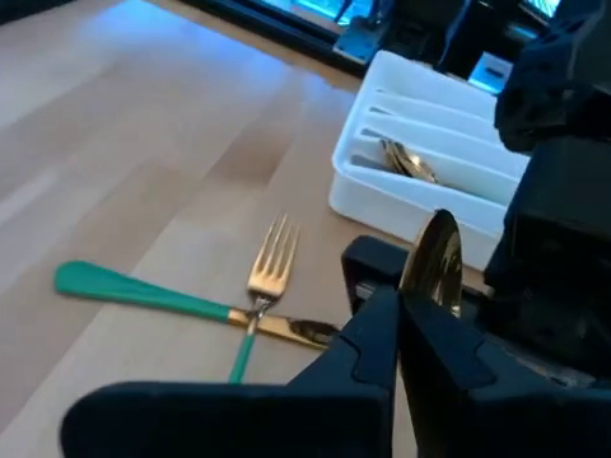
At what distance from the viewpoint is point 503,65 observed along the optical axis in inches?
30.34

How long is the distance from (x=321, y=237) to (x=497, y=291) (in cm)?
18.9

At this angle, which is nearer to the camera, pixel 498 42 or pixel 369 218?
pixel 369 218

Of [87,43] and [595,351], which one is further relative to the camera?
[87,43]

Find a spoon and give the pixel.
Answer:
(438, 256)

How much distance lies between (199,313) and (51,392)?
0.082 meters

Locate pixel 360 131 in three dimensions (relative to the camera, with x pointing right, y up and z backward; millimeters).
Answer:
(59, 102, -430)

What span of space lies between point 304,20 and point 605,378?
2.025 ft

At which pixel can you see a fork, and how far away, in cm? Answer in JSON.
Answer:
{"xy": [269, 260], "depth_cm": 30.8}

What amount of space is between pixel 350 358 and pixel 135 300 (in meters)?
0.223

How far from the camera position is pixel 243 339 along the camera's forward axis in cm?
26.1

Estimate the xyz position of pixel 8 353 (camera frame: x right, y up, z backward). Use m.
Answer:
(-0.152, -0.064, -0.226)

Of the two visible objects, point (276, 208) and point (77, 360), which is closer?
point (77, 360)

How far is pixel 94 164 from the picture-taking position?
13.15 inches

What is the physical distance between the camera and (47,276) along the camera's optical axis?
261mm

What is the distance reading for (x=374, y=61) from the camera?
0.481 metres

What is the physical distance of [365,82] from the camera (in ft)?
1.434

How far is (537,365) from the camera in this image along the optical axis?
14.8 centimetres

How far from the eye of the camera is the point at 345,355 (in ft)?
0.221
